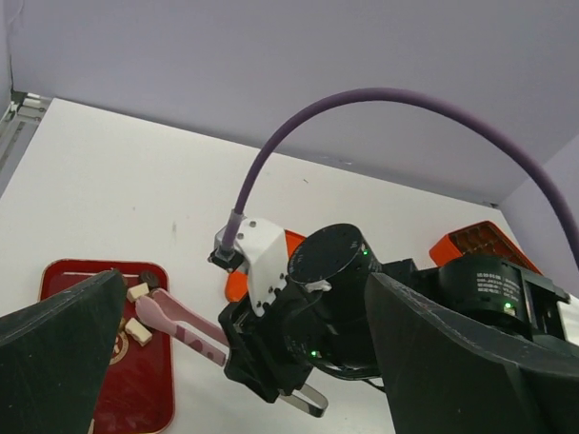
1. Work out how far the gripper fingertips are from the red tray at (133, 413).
42.5 cm
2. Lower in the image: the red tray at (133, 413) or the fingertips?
the red tray at (133, 413)
